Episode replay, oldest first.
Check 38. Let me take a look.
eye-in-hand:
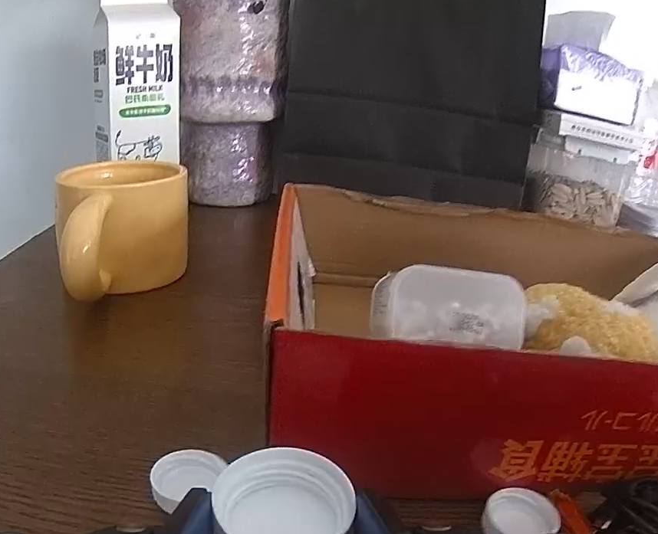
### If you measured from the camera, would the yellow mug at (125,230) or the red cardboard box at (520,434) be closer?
The red cardboard box.

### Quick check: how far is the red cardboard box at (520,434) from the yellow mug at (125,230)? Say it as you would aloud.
Twenty-seven centimetres.

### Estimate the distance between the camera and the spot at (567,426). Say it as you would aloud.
Nineteen centimetres.

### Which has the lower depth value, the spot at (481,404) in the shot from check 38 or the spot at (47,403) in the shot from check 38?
The spot at (481,404) in the shot from check 38.

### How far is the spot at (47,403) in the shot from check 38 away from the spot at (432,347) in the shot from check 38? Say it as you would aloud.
Eighteen centimetres.

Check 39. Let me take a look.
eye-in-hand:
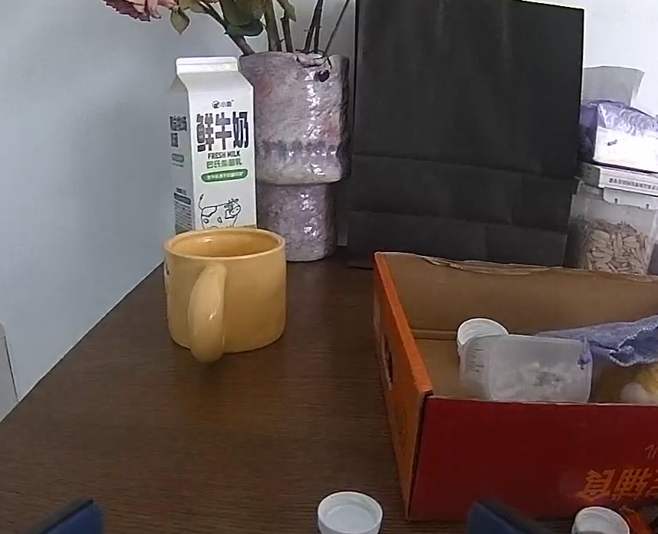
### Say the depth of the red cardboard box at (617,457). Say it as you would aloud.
Twenty-four centimetres.

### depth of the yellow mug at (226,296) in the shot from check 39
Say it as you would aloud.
Forty centimetres.

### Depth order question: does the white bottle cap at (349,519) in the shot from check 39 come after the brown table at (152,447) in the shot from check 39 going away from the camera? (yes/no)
No.

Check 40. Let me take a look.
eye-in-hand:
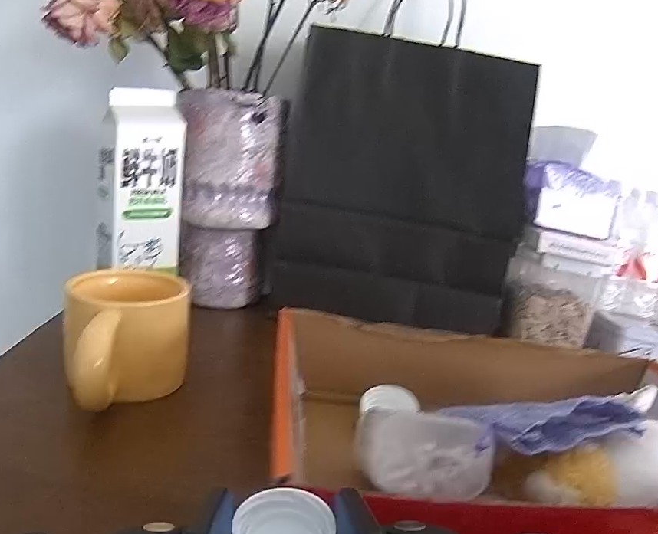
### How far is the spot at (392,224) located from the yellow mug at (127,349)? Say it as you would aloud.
Thirty-three centimetres.

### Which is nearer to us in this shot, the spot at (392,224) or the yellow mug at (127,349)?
The yellow mug at (127,349).

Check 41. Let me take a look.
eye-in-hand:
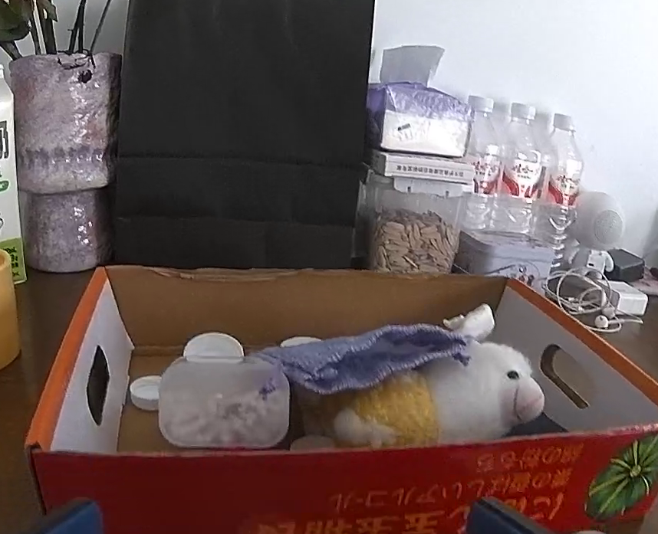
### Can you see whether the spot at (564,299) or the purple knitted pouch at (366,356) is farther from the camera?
The spot at (564,299).

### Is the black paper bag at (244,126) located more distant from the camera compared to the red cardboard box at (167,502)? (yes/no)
Yes.

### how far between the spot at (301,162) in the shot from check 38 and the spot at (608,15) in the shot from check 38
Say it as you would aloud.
Thirty-six centimetres.

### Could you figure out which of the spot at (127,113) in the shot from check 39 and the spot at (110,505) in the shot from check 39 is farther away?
The spot at (127,113) in the shot from check 39.

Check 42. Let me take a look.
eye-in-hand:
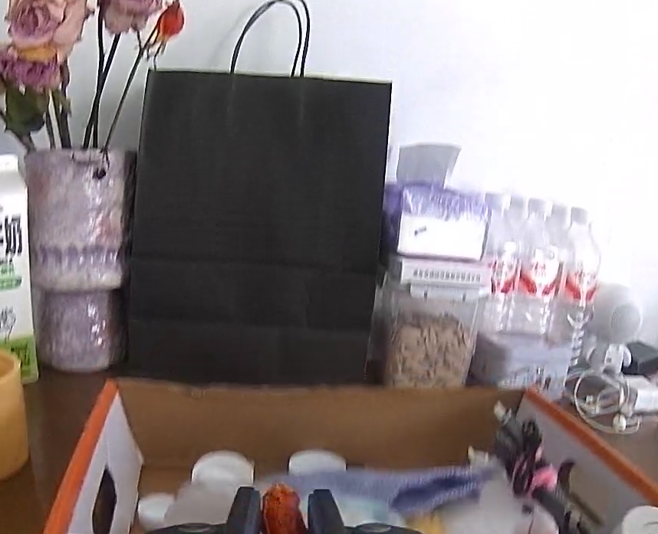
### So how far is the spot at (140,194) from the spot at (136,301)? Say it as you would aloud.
Eleven centimetres.

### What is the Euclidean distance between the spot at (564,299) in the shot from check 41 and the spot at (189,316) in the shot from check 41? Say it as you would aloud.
Forty-six centimetres.

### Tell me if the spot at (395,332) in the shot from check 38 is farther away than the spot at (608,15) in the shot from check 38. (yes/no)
No.

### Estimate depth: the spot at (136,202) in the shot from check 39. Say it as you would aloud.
Seventy-six centimetres.

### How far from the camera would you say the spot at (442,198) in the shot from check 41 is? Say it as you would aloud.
Sixty-one centimetres.

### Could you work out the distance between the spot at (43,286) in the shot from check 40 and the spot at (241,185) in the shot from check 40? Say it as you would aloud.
Thirty-six centimetres.

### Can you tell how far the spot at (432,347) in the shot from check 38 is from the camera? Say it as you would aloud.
Eighteen centimetres.

